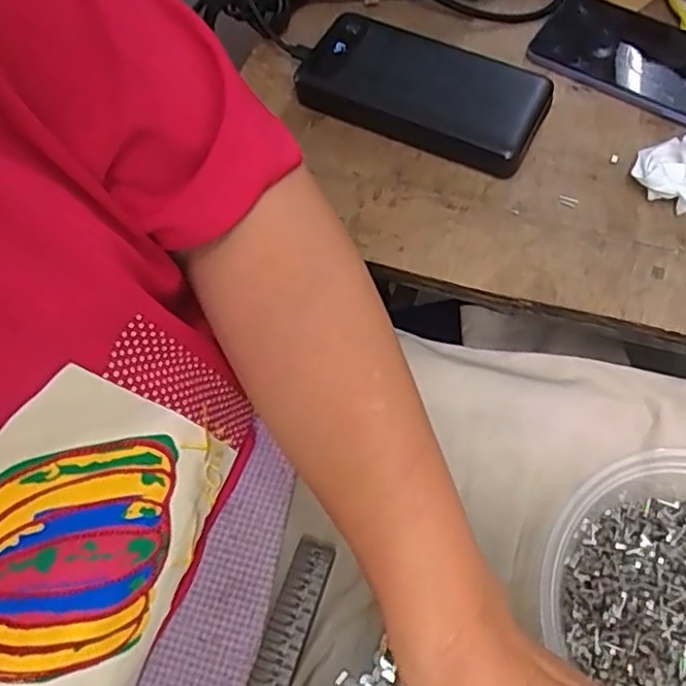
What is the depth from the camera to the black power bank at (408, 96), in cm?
43.1
